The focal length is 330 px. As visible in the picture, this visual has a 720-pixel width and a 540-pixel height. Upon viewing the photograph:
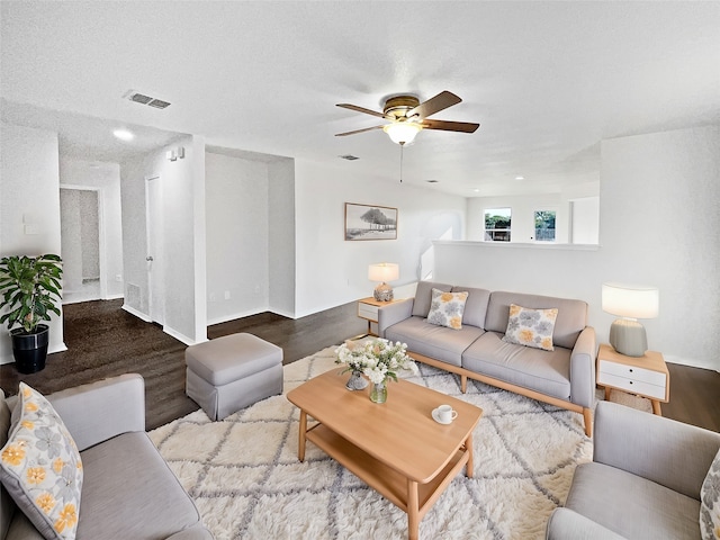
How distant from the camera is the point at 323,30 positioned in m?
1.80

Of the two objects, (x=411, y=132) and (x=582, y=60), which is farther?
(x=411, y=132)

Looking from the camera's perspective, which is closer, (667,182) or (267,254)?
(667,182)

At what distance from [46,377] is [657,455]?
4.57 meters

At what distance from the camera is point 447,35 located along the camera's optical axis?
1823mm

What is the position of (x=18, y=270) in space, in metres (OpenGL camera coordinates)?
(-3.26, -0.01, -3.18)

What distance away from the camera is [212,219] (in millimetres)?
4879

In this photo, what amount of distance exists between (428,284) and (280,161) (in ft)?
9.96

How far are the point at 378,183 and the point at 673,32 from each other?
5.17m

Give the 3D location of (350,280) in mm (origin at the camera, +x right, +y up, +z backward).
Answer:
(-180, -202, -6281)

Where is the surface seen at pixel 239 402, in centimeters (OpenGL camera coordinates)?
(-93, -102, -256)

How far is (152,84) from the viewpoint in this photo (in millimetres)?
2441

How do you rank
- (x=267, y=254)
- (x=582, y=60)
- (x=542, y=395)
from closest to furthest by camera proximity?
(x=582, y=60) < (x=542, y=395) < (x=267, y=254)

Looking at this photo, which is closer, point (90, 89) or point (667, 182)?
point (90, 89)

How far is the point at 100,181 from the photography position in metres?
6.20

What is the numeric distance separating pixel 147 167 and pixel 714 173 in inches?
266

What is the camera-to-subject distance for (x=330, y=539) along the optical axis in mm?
1536

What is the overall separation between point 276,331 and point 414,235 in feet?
15.0

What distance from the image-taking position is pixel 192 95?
2637 millimetres

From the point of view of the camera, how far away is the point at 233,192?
5.06 m

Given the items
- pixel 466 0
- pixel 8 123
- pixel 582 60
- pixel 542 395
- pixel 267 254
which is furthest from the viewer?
pixel 267 254

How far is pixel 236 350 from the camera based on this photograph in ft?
8.89

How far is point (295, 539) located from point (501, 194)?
969 cm
